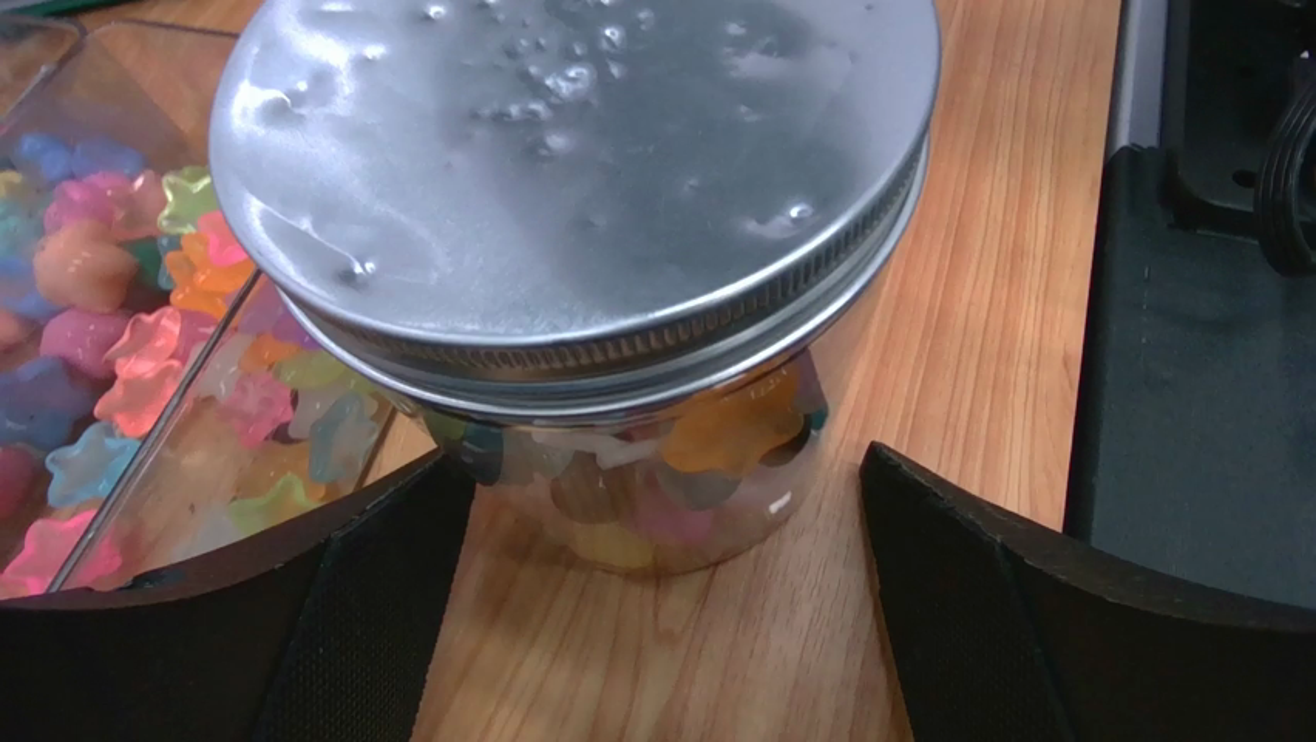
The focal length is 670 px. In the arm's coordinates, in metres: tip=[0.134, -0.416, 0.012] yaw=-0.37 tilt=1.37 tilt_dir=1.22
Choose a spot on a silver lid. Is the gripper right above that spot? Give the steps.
Silver lid: at (546, 186)
Where the gripper would land: (664, 459)
Offset right in the image ~ -0.001 m
Offset up in the image ~ -0.008 m, ignoring height (the point only appears above the landing spot because of the viewpoint)
Image right, in the arm's axes = (cos(yaw), sin(yaw)) = (cos(-0.37), sin(-0.37)) = (0.932, -0.362)
Image up, in the arm's axes = (-sin(yaw), cos(yaw)) = (0.362, 0.932)
Move = offset right * image right + offset up * image up = -0.001 * (0.932, -0.362) + (-0.008) * (0.362, 0.932) = (-0.004, -0.007) m
Target = tip + move = (0.134, -0.416) + (-0.004, -0.007) = (0.130, -0.423) m
Length of the move = sqrt((-0.004)**2 + (-0.007)**2) = 0.008 m
Lined up (within 0.02 m)? 0.008 < 0.02, so yes
